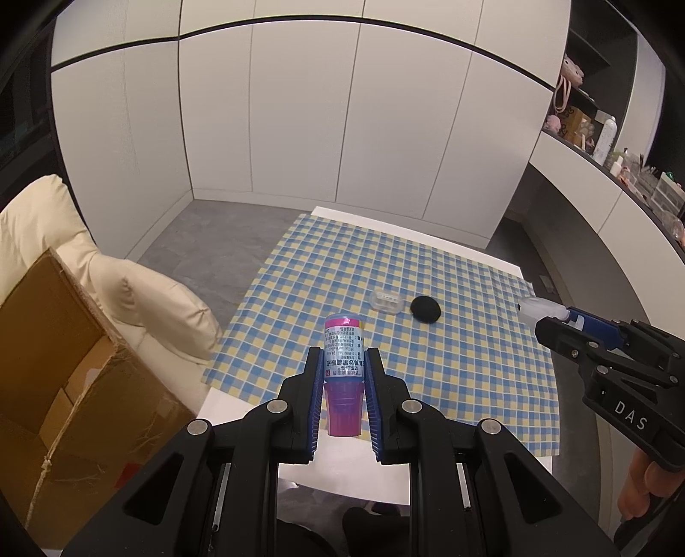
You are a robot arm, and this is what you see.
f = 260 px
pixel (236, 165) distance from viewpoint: 122.5cm
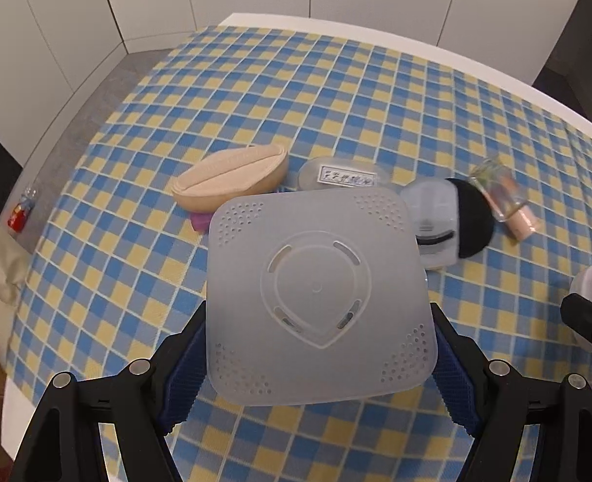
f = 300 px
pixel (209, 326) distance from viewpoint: 9.9cm
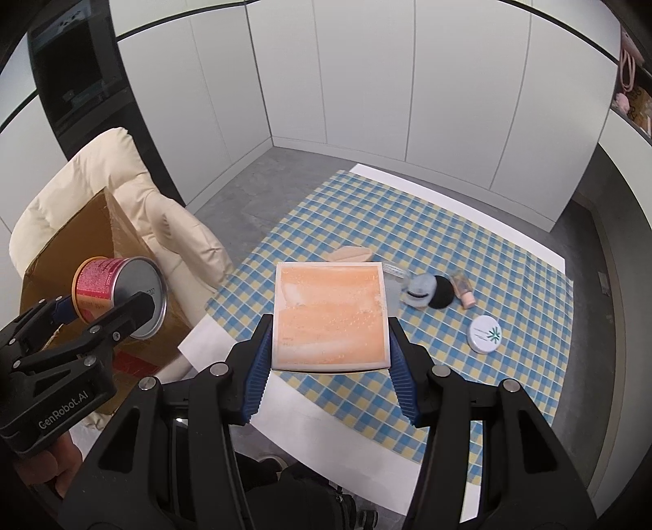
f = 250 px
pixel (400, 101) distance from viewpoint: 96.5cm
